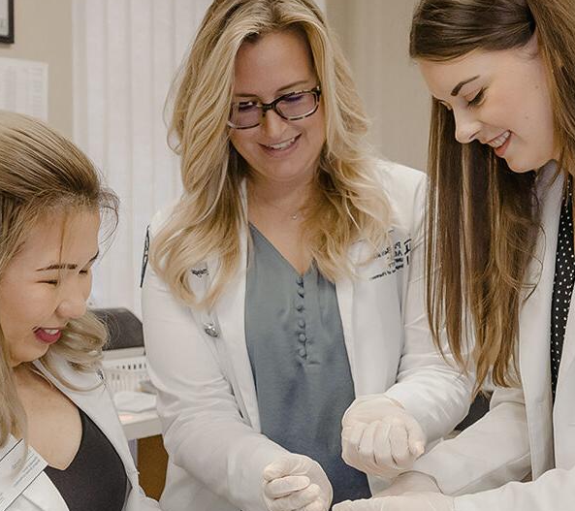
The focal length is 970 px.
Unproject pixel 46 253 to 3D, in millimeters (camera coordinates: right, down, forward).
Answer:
(-293, -2, 1177)

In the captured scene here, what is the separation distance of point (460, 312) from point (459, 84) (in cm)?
34

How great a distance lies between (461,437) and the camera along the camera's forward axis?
1390 mm

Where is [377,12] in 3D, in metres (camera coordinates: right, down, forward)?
(0.37, -1.00, 4.05)

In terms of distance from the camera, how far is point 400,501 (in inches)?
47.0

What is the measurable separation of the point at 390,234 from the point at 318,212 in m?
0.13

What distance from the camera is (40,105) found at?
9.91 ft

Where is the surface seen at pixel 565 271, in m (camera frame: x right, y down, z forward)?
(0.36, 0.02, 1.25)

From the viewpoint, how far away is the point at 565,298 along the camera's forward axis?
123 cm

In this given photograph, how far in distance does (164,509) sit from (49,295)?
0.61 metres

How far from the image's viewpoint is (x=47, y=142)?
3.88ft

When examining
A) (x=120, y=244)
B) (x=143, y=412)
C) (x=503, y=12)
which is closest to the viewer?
(x=503, y=12)

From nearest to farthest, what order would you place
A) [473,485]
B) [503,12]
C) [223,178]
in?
[503,12], [473,485], [223,178]

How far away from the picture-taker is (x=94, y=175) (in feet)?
4.05

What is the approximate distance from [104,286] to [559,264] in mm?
2142

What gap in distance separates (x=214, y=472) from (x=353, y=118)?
63 centimetres

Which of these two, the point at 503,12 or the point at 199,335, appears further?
the point at 199,335

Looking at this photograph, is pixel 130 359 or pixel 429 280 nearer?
pixel 429 280

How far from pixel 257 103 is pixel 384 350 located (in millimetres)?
443

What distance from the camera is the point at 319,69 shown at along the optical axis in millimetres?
1558

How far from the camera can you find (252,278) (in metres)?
1.58

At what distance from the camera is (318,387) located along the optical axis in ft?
5.02
